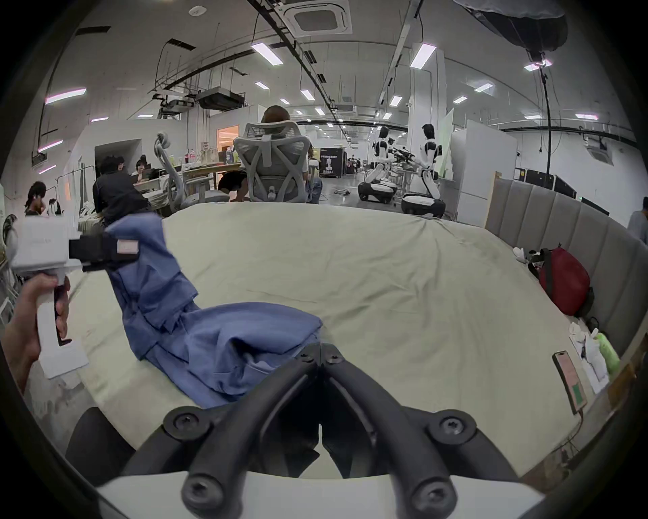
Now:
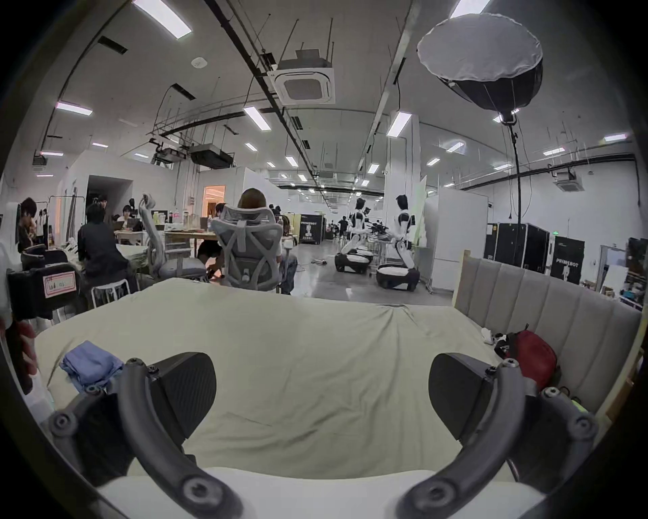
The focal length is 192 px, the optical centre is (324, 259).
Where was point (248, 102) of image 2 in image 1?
[255, 39]
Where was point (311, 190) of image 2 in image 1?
[329, 124]
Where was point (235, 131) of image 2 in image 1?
[243, 72]
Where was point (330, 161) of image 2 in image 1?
[349, 94]
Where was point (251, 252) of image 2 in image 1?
[277, 169]
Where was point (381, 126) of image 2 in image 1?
[403, 59]
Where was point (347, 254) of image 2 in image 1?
[371, 183]
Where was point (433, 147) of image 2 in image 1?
[460, 84]
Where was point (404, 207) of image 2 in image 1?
[431, 136]
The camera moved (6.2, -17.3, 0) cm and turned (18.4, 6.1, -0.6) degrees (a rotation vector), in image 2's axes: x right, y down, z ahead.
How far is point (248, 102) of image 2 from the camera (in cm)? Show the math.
Match in image 1: (255, 39)
Lens distortion: too large to triangulate
Estimated depth: about 370.7 cm
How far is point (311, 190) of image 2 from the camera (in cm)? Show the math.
Match in image 1: (329, 124)
Lens distortion: too large to triangulate
Estimated depth: about 742.6 cm
